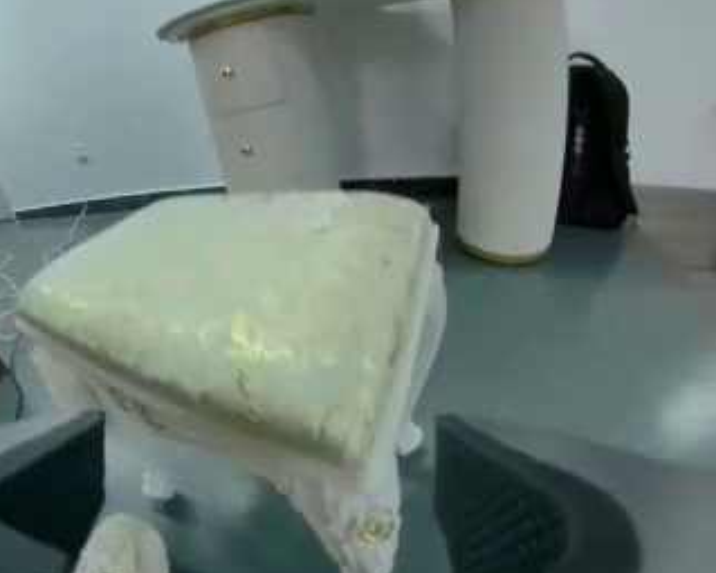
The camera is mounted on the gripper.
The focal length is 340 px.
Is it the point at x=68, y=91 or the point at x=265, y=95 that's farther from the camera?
The point at x=68, y=91 is further away.
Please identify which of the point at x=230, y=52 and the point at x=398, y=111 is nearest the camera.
Closer: the point at x=230, y=52
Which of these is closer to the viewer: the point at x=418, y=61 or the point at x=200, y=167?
The point at x=418, y=61, it seems.
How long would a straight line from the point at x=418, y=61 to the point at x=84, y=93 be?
1.78m or so.
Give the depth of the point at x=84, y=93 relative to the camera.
About 1.29m.
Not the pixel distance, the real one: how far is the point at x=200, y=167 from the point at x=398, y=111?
Roughly 1.01m.
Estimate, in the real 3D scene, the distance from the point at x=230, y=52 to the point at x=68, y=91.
About 1.49m, straight-line.
